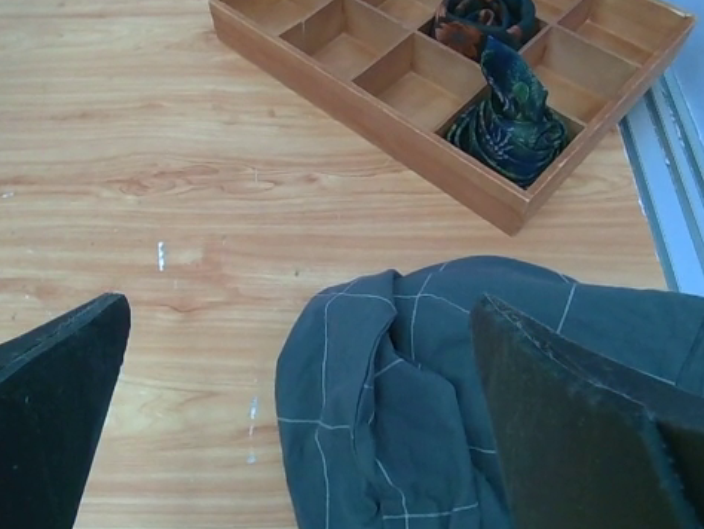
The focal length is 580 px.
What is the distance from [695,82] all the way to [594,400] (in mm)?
552

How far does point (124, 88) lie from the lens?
0.533 m

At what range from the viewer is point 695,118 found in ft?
1.717

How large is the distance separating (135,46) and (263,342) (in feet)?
1.146

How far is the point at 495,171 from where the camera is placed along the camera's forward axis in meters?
0.429

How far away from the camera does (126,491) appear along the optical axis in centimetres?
36.2

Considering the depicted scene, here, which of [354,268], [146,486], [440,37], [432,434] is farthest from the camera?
[440,37]

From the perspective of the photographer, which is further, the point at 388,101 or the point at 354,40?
the point at 354,40

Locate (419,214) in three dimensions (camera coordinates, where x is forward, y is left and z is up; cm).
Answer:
(46.1, -5.3, 4.0)

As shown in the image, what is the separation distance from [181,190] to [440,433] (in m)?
0.287

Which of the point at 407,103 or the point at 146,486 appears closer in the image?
the point at 146,486

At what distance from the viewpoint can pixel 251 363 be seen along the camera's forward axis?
40.3 centimetres

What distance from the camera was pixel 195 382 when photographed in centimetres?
39.6

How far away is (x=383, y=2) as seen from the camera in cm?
57.4

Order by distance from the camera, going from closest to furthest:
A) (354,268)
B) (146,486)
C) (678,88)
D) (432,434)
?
1. (432,434)
2. (146,486)
3. (354,268)
4. (678,88)

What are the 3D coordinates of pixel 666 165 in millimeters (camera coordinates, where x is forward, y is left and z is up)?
(483, -258, 82)

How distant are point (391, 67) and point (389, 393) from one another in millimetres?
299

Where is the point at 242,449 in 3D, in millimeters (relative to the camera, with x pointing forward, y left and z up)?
(374, 71, -119)

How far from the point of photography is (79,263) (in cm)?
44.1

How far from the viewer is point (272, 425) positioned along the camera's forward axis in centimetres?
38.2

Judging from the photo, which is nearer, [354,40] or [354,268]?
[354,268]

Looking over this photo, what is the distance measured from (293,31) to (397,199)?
7.17 inches

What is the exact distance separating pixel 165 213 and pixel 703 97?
479 millimetres
